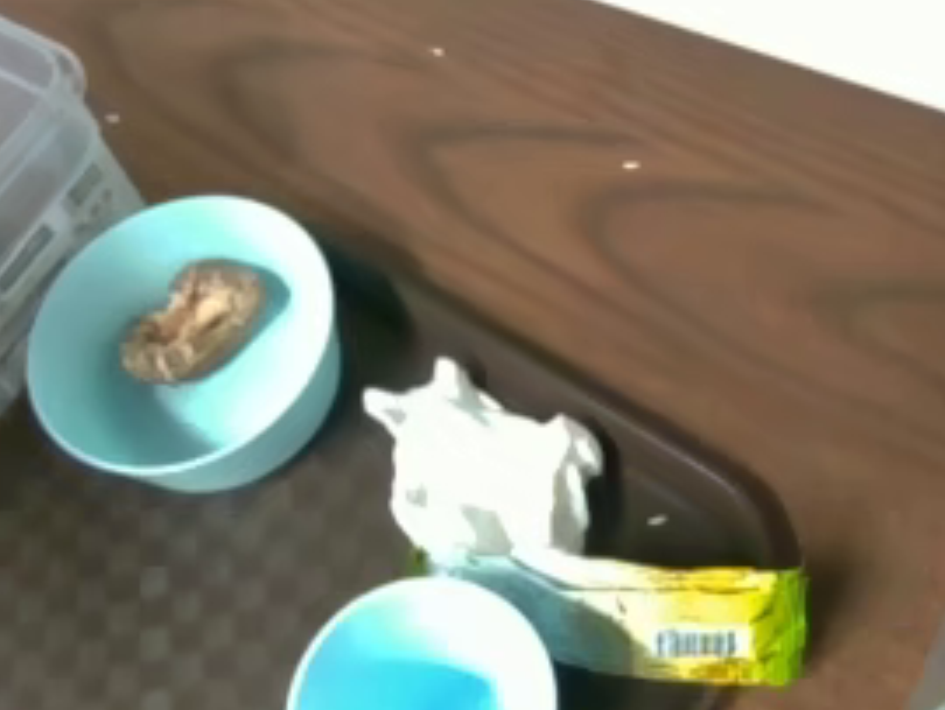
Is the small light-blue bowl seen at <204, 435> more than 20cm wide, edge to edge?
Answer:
no
